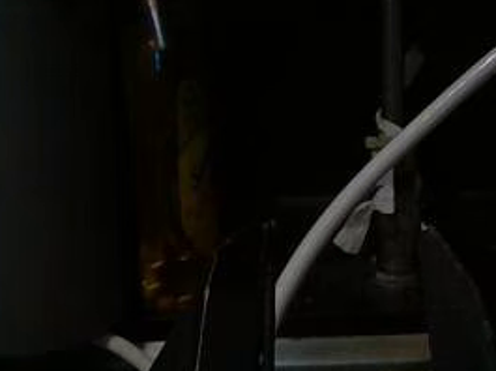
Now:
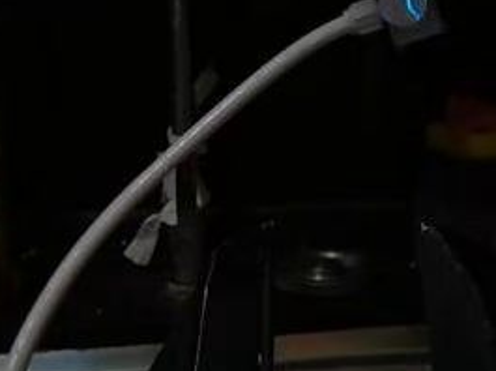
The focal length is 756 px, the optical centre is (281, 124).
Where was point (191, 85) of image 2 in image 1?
[402, 64]
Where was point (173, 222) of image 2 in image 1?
[388, 209]
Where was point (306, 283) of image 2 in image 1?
out of view
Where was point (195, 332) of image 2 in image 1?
on the gripper
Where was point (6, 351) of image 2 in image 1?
hidden
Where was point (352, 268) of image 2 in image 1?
out of view
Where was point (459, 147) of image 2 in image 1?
out of view
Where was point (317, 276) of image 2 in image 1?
out of view
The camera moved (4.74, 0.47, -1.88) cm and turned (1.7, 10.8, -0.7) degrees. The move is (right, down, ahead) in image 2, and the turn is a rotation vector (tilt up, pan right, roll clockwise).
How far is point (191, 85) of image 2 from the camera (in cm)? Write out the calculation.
Match in image 1: (402, 64)
Lens distortion: small
Without the rotation = (402, 64) rotated by (-1.7, -10.8, 0.7) degrees = (259, 88)
Parallax in x = 259 − 191 = 68 px
Pixels from centre = 259 − 281 = -22 px
Depth = (focal length × move right − pixels from centre × move ahead) / parallax = (756 × 4.74 − (-22) × (-1.88)) / 68 = (3583.44 − 41.36) / 68 = 3542.08 / 68 = 52.1 cm
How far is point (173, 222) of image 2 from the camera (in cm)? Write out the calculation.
Match in image 1: (388, 209)
Lens distortion: small
Without the rotation = (388, 209) rotated by (-1.7, -10.8, 0.7) degrees = (244, 231)
Parallax in x = 244 − 173 = 71 px
Pixels from centre = 244 − 281 = -37 px
Depth = (focal length × move right − pixels from centre × move ahead) / parallax = (756 × 4.74 − (-37) × (-1.88)) / 71 = (3583.44 − 69.56) / 71 = 3513.88 / 71 = 49.5 cm
